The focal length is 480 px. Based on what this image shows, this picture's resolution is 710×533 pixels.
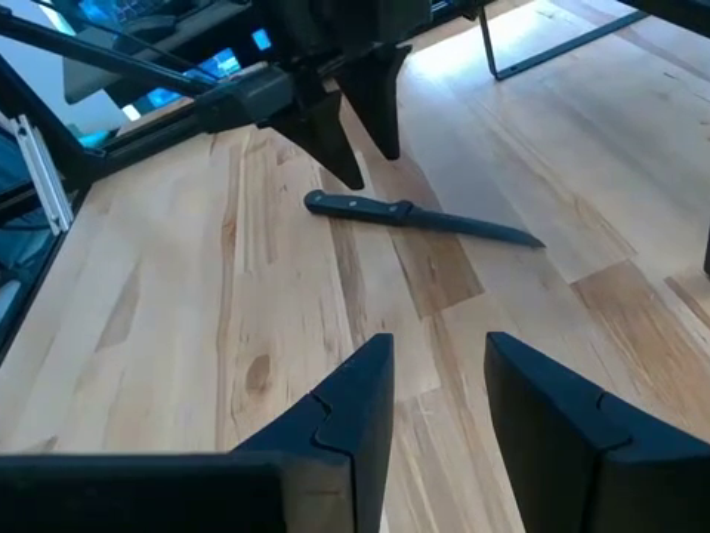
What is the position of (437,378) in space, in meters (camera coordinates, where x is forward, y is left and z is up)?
(0.260, -0.045, -0.061)

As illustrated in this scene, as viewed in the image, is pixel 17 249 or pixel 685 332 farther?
pixel 17 249

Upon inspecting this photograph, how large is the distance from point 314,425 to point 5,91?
0.704 metres

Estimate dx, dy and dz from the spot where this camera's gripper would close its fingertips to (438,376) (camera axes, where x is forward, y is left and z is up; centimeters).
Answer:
(15.3, -2.5, -4.2)

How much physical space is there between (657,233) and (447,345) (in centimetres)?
14.0

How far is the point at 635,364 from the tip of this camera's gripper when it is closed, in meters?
0.162

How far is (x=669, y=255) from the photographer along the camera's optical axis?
0.828 feet

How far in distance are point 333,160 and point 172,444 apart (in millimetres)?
205

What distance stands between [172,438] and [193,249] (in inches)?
7.75

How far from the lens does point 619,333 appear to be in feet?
0.767

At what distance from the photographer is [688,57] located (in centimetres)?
36.8

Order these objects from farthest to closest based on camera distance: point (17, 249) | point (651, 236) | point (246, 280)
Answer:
1. point (17, 249)
2. point (246, 280)
3. point (651, 236)

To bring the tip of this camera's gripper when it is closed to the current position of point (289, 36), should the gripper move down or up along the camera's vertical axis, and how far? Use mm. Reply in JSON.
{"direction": "up", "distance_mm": 153}

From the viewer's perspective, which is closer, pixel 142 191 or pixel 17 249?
pixel 142 191

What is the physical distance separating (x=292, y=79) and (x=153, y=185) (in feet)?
1.283

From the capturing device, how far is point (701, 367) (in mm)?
206

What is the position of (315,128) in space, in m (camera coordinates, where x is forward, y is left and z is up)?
(0.306, 0.024, 0.087)

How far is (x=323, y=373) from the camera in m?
0.296

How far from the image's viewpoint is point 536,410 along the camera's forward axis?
0.073m

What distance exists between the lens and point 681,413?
0.197 metres

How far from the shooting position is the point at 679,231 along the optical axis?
260 mm

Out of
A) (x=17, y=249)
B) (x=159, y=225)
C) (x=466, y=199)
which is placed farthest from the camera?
(x=17, y=249)

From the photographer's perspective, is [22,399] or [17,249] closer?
[22,399]

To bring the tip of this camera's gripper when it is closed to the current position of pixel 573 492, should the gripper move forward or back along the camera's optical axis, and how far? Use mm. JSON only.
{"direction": "back", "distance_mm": 45}

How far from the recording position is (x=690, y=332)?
21.9 centimetres

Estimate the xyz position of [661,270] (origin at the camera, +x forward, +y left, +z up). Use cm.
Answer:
(24.8, -16.8, -0.2)

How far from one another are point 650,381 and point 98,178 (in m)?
0.692
